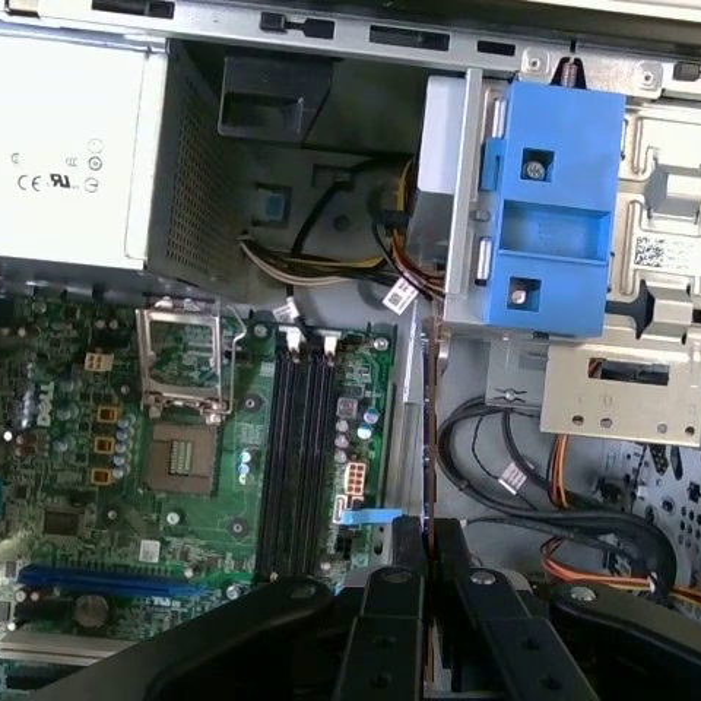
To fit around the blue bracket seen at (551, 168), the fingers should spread 3.9 centimeters.
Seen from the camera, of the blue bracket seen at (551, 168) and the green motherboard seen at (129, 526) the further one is the green motherboard.
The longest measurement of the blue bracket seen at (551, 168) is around 8.2 centimeters.
